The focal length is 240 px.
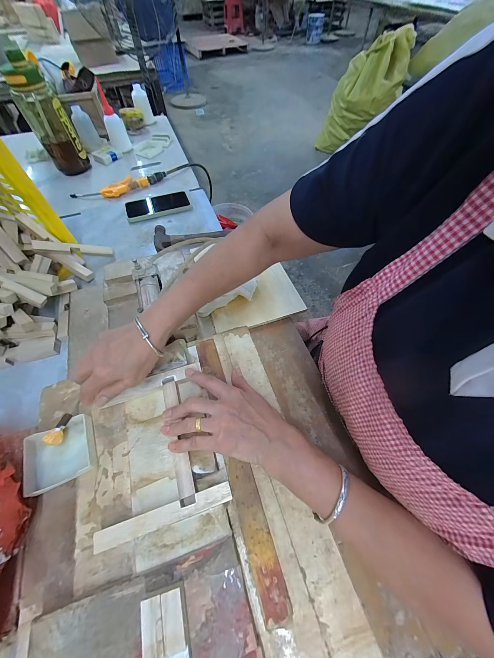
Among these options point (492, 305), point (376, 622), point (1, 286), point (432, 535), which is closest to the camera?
point (492, 305)

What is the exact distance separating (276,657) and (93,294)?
1.889 ft

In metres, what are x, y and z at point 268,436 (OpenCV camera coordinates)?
(0.024, 0.121, 0.269)

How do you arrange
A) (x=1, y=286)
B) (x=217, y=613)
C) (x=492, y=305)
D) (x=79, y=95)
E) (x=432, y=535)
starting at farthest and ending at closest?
(x=79, y=95), (x=1, y=286), (x=217, y=613), (x=432, y=535), (x=492, y=305)

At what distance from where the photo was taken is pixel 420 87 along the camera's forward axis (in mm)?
169

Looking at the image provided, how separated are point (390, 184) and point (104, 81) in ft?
6.292

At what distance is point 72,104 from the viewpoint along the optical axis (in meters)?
0.766

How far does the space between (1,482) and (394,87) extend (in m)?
2.674

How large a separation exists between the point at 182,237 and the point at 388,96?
2.205m

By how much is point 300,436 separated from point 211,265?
227 millimetres

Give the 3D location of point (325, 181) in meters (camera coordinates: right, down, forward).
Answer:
(0.072, -0.135, 0.220)

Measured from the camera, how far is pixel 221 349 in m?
0.392

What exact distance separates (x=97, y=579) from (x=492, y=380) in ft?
1.310

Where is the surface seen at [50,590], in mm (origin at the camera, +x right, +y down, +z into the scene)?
(-204, 271, 249)

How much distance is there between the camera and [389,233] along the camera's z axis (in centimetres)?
20.2

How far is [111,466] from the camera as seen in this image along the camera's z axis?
12.15 inches

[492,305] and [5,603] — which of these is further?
[5,603]

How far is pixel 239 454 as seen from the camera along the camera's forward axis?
10.69 inches

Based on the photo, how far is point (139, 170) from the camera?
0.785 metres

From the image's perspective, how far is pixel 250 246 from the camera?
300mm

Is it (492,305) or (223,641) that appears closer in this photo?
(492,305)

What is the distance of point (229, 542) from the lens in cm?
25.4

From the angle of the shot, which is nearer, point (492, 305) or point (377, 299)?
point (492, 305)
